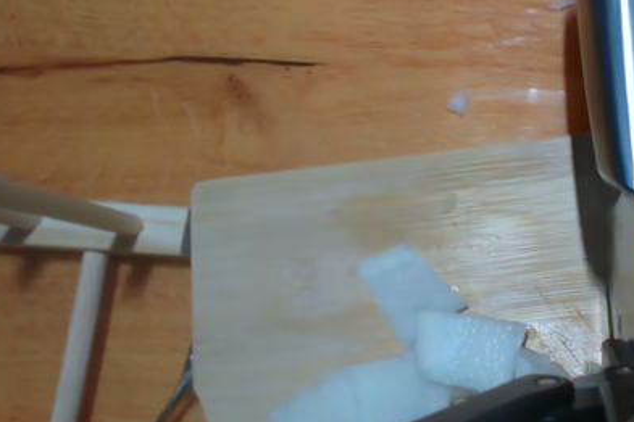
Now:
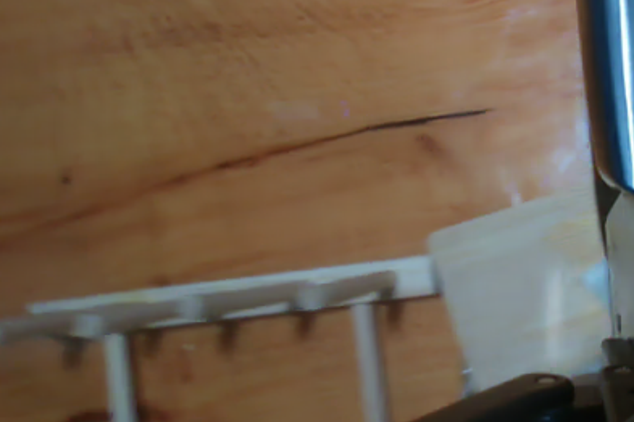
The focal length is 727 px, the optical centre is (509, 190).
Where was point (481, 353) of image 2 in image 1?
[213, 336]
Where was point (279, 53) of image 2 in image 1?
out of view
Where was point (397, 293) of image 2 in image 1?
[138, 246]
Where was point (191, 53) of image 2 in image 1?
out of view
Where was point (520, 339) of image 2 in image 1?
[269, 325]
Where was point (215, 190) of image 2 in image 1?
out of view
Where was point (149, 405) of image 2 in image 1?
out of view
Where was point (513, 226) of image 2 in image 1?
[298, 188]
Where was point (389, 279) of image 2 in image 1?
[132, 224]
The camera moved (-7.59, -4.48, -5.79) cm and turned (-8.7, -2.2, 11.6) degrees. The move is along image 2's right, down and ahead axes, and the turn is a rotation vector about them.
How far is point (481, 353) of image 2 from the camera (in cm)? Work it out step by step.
Same point in image 1: (213, 336)
Lens distortion: small
With the camera's turn undone = (213, 336) rotated by (8.7, 2.2, -11.6) degrees = (275, 274)
Disparity in x = 275 - 481 = -206 px
Pixels from centre = 275 - 509 = -234 px
Depth = (focal length * move right - pixels from centre * move ahead) / disparity = (727 * (-7.59) - (-234) * (-5.79)) / (-206) = (-5517.93 - 1354.86) / (-206) = -6872.79 / (-206) = 33.4 cm
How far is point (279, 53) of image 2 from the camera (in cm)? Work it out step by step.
Same point in image 1: out of view, so can't triangulate
Estimated depth: about 38.4 cm
